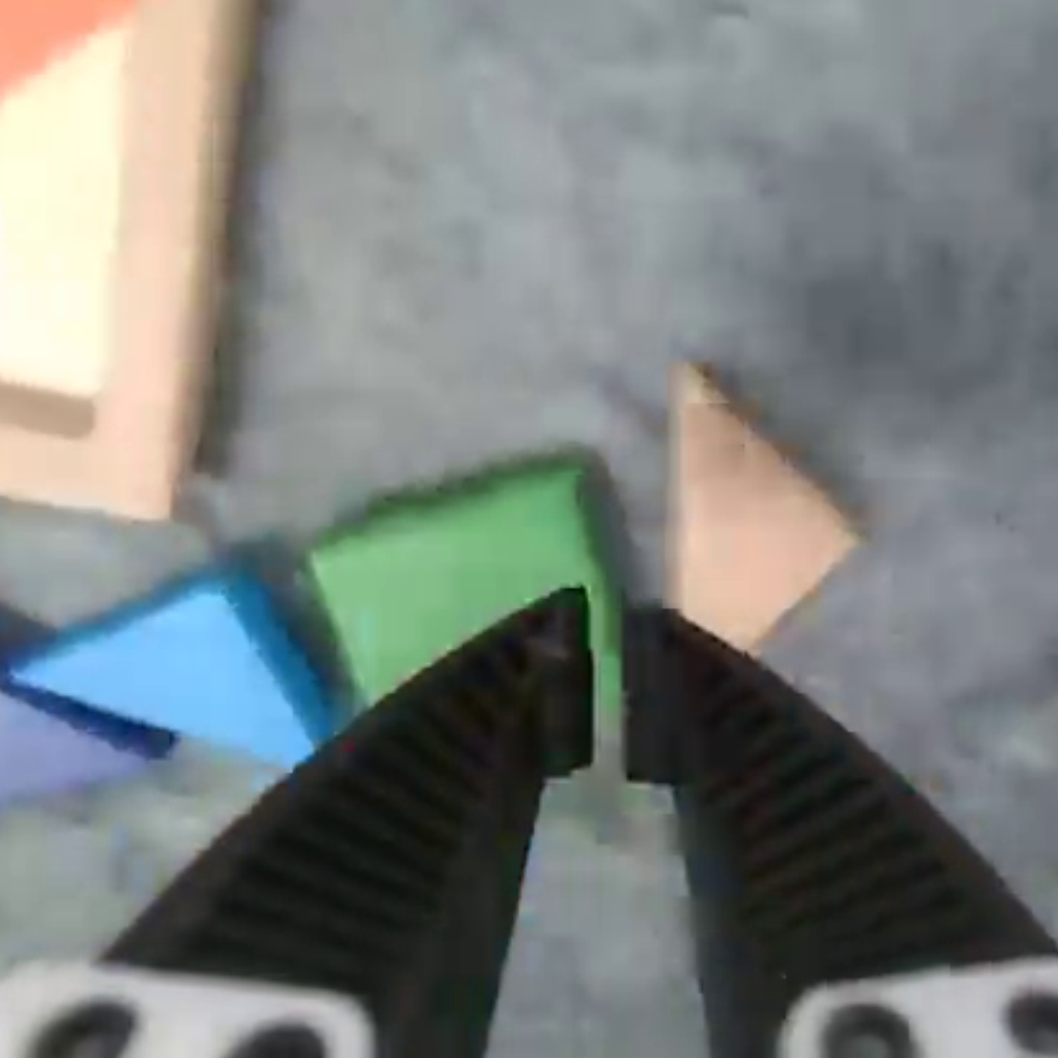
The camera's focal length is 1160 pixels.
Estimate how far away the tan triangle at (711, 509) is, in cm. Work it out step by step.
True size ≈ 2.1 cm
Edge pixels: (665, 554), (777, 447)
Apparent size = √((777 - 665)² + (554 - 447)²) = 155 px
Depth = focal length × true size / apparent size = 1160 × 2.1 / 155 = 15.7 cm
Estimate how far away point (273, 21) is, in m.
0.138
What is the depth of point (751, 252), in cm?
14.7
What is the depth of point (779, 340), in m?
0.151
